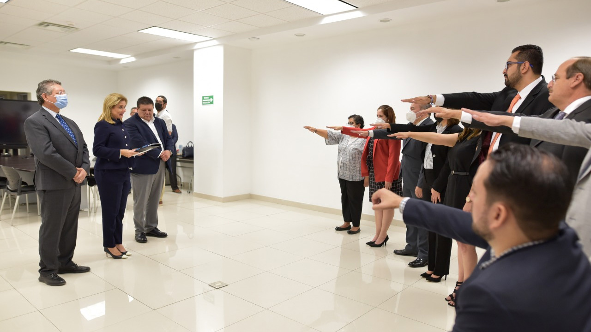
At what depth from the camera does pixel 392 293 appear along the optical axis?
12.1 ft

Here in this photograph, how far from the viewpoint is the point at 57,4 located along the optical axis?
19.4ft

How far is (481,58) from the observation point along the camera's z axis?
541 centimetres

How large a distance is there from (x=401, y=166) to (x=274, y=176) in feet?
12.2

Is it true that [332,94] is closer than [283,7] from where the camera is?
No

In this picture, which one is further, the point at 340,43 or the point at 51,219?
the point at 340,43

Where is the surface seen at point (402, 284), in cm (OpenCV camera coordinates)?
(104, 116, 391)

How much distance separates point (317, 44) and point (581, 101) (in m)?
5.62

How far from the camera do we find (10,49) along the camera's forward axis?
9508 millimetres

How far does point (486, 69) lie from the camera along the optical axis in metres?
5.36

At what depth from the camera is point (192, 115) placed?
1010 cm

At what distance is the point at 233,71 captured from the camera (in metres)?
8.07

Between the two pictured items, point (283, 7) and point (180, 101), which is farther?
point (180, 101)

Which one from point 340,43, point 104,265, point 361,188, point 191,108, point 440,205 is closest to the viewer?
point 440,205

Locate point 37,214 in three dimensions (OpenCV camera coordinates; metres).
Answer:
(-4.36, 0.82, 6.75)

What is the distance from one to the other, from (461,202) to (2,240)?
18.4ft

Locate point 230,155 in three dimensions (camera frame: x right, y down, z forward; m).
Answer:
(-1.33, -0.21, 8.16)

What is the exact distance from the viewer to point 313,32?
6.80m

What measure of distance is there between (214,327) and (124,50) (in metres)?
8.20

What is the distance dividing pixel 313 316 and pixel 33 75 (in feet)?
35.6

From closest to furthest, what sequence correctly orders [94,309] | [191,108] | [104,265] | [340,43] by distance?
[94,309], [104,265], [340,43], [191,108]

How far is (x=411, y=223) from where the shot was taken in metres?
1.47

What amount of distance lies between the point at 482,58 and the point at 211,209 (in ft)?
16.8
